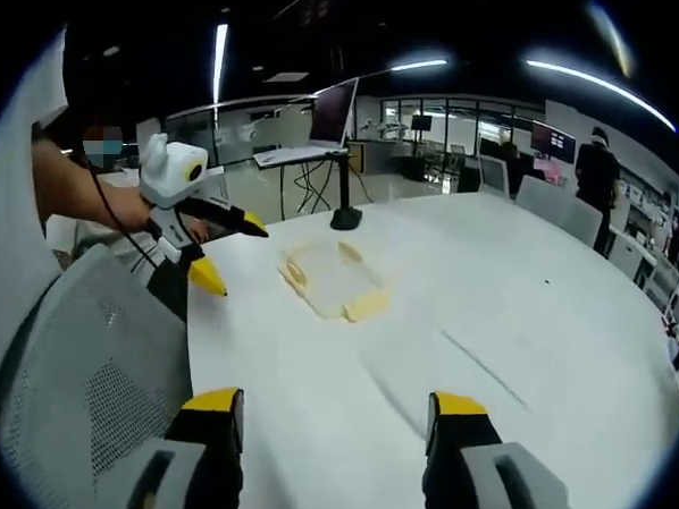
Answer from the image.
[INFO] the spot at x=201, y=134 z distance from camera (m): 4.11
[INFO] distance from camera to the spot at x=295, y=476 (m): 0.12
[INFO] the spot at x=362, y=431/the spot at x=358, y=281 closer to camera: spot at x=362, y=431
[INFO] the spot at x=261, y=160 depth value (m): 0.66
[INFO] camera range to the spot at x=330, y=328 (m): 0.27
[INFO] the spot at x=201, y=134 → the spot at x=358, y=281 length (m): 5.51
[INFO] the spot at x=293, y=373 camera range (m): 0.22
